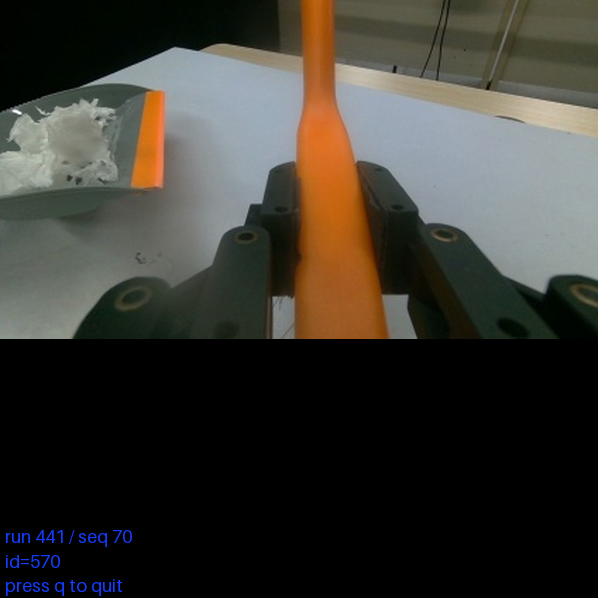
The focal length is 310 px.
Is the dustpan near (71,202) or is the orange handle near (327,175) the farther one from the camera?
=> dustpan
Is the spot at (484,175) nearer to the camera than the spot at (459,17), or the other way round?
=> spot at (484,175)
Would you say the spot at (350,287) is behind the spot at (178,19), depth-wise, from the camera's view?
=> no
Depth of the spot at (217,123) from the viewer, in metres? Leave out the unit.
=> 0.347
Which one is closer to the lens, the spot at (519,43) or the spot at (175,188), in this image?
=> spot at (175,188)
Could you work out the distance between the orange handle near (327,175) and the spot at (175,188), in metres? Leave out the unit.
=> 0.202
